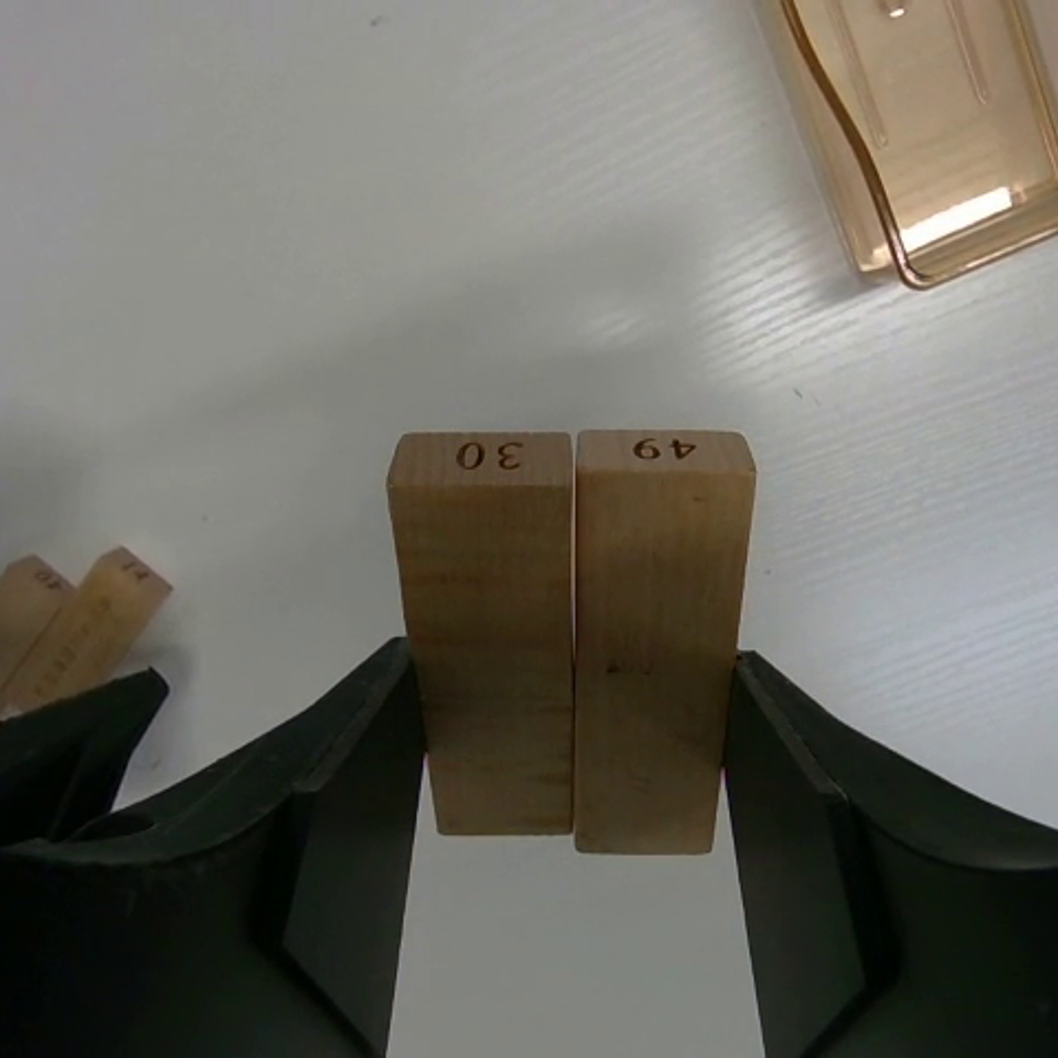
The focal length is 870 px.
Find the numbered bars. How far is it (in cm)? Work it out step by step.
Pixel: (494, 642)
Edge pixels: (408, 633), (571, 633)
Span in the image = 571 − 408 = 163 px
Real span ≈ 2.4 cm
Distance from the camera = focal length × real span ÷ span in the image = 870 × 2.4 ÷ 163 = 12.8 cm
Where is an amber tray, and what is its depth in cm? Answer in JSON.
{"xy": [1012, 133], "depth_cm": 26.3}
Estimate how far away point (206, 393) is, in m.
0.306
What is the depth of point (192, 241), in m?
0.294
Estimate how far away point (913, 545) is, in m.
0.297
